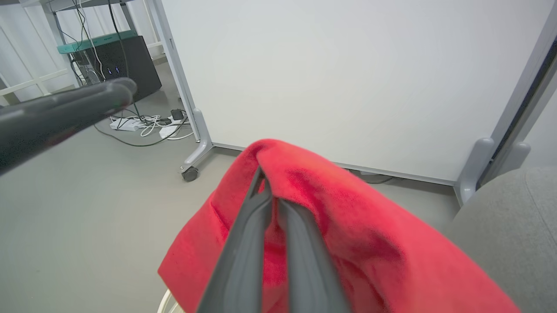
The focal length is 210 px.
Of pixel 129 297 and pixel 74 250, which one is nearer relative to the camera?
pixel 129 297

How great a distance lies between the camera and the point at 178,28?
0.685m

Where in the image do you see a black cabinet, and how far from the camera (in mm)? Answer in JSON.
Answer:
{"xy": [118, 65], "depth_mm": 1493}

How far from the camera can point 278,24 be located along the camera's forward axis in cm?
56.6

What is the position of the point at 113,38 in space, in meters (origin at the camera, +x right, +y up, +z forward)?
(-1.109, 0.802, 1.400)

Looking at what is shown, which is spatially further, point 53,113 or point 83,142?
point 83,142

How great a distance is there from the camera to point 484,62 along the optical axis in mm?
441

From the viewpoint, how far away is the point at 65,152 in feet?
3.887

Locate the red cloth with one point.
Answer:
(340, 209)

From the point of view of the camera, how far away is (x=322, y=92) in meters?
0.628

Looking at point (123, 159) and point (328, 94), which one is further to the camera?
point (123, 159)

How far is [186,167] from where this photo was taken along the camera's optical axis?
85.1 centimetres

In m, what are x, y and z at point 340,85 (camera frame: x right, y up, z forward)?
(0.180, 0.197, 0.596)

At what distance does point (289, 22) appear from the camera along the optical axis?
550 millimetres

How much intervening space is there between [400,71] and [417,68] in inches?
1.37

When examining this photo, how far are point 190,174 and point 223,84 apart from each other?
380 millimetres

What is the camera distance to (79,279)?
0.576 metres

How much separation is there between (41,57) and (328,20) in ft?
8.139

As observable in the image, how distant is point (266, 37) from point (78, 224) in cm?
92.2
